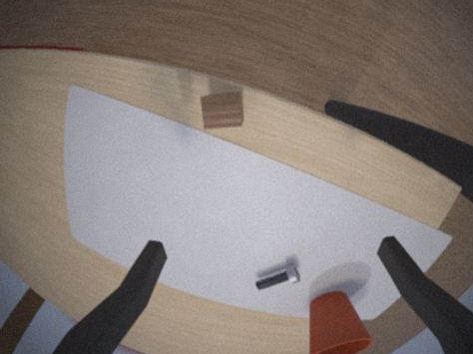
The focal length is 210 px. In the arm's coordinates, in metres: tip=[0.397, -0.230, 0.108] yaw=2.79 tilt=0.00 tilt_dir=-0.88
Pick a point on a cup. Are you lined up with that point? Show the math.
Cup: pixel (335, 328)
Going straight down, the gripper lands at: (267, 175)
Gap right in the picture: about 0.082 m
Gap up in the picture: about -0.167 m
Picture right, in the arm's axes = (cos(yaw), sin(yaw)) = (cos(2.79), sin(2.79)) = (-0.939, 0.344)
Picture up, in the arm's axes = (-sin(yaw), cos(yaw)) = (-0.344, -0.939)
Move = gap right * picture right + gap up * picture up = 0.082 * (-0.939, 0.344) + (-0.167) * (-0.344, -0.939) = (-0.020, 0.185) m
Goal = tip + move = (0.397, -0.230) + (-0.020, 0.185) = (0.377, -0.045) m
Distance to move = sqrt((-0.020)^2 + 0.185^2) = 0.186 m
Lined up (within 0.02 m)? 0.186 >= 0.02, so no
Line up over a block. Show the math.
Block: pixel (223, 110)
Going straight down, the gripper lands at: (267, 175)
Gap right in the picture: about -0.030 m
Gap up in the picture: about 0.057 m
Picture right, in the arm's axes = (cos(yaw), sin(yaw)) = (cos(2.79), sin(2.79)) = (-0.939, 0.344)
Picture up, in the arm's axes = (-sin(yaw), cos(yaw)) = (-0.344, -0.939)
Move = gap right * picture right + gap up * picture up = -0.030 * (-0.939, 0.344) + 0.057 * (-0.344, -0.939) = (0.009, -0.064) m
Goal = tip + move = (0.397, -0.230) + (0.009, -0.064) = (0.406, -0.294) m
Distance to move = sqrt(0.009^2 + (-0.064)^2) = 0.065 m
Lined up before the move (within 0.02 m)? 0.065 >= 0.02, so no
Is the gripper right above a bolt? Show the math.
Bolt: pixel (280, 277)
Going straight down, the gripper lands at: (267, 175)
Gap right in the picture: about 0.017 m
Gap up in the picture: about -0.115 m
Picture right, in the arm's axes = (cos(yaw), sin(yaw)) = (cos(2.79), sin(2.79)) = (-0.939, 0.344)
Picture up, in the arm's axes = (-sin(yaw), cos(yaw)) = (-0.344, -0.939)
Move = gap right * picture right + gap up * picture up = 0.017 * (-0.939, 0.344) + (-0.115) * (-0.344, -0.939) = (0.024, 0.114) m
Goal = tip + move = (0.397, -0.230) + (0.024, 0.114) = (0.421, -0.116) m
Distance to move = sqrt(0.024^2 + 0.114^2) = 0.116 m
Lined up (within 0.02 m)? 0.116 >= 0.02, so no
